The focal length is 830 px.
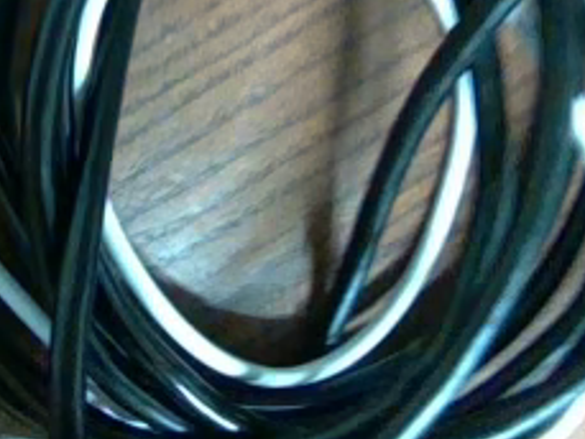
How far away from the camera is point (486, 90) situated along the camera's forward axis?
135 millimetres

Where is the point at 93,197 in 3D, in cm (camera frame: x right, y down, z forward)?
(-2.5, -0.3, 10.2)

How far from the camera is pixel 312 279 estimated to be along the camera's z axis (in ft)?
0.444

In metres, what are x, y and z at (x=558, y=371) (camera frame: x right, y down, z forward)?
(0.040, 0.024, 0.141)

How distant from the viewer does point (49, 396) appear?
0.334 feet

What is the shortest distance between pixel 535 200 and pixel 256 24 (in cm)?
4.9

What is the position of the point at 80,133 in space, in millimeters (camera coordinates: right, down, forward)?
(-27, -11, 103)

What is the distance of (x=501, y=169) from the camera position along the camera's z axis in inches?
5.48

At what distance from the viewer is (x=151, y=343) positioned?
0.114 m

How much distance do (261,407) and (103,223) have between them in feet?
0.133

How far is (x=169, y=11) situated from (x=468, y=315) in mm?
62

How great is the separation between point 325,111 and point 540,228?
0.118 feet

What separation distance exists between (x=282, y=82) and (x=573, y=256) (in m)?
0.056

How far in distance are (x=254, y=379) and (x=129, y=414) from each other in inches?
0.78

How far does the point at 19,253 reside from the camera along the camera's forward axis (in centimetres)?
10.9

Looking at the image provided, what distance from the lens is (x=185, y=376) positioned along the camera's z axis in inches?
4.60

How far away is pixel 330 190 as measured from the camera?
5.26 inches

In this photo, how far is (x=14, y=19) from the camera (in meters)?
0.105
